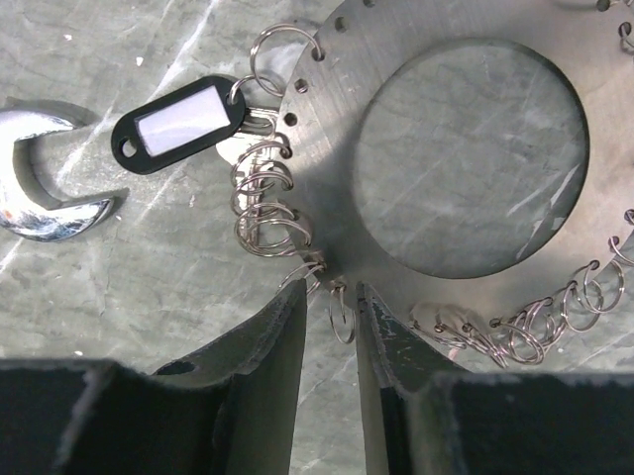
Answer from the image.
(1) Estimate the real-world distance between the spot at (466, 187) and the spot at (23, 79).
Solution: 15.9 cm
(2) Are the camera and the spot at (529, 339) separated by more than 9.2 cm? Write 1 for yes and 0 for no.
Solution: 1
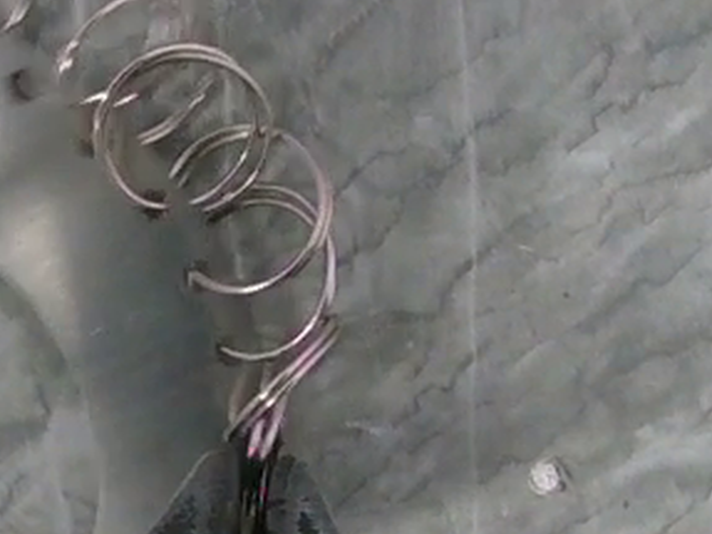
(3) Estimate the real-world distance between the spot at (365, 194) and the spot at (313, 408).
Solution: 3.3 cm
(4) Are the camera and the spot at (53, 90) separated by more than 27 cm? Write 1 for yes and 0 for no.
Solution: 0
